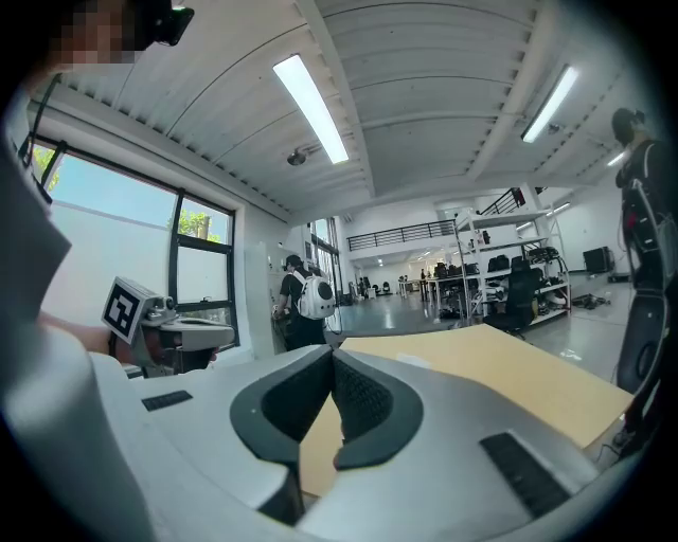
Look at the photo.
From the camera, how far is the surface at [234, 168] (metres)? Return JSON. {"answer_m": 1.712}
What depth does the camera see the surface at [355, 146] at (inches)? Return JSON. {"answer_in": 67.0}
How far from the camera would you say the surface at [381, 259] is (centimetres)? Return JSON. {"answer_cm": 525.4}
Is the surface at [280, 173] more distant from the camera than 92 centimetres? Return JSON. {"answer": true}
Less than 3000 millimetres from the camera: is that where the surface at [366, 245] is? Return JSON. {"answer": false}
